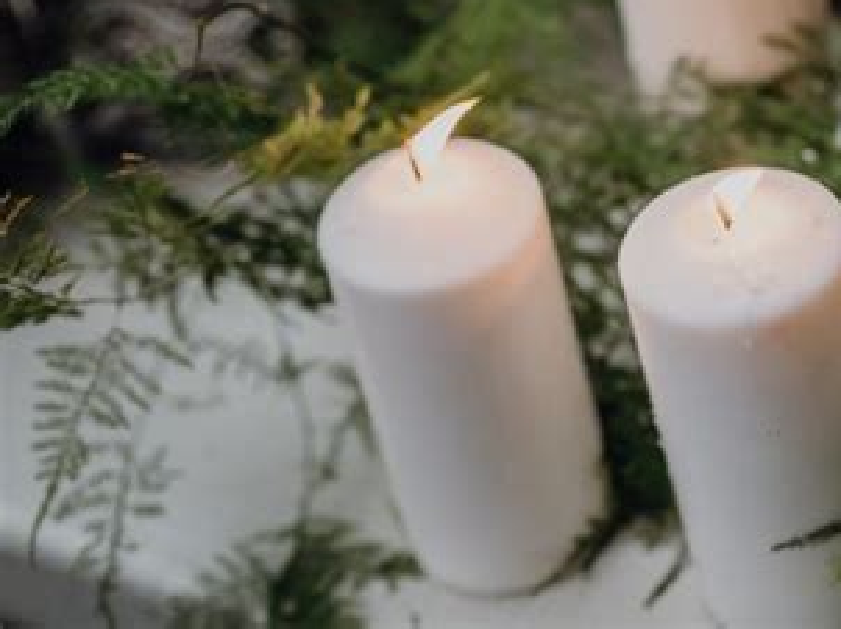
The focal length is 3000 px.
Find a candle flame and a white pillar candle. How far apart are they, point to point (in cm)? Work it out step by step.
Candle flame: at (435, 137), depth ~ 92.7 cm
White pillar candle: at (466, 357), depth ~ 92.0 cm
Offset in the image plane ~ 6.8 cm
Depth offset = 92.7 - 92.0 = 0.7 cm
Total distance = sqrt(offset in the image plane**2 + depth offset**2) = sqrt(6.8**2 + 0.7**2) = 6.8 cm
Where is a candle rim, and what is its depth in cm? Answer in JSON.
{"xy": [739, 301], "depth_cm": 86.9}
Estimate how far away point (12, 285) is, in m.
0.917
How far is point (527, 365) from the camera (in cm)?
93.4
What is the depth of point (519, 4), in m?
1.120
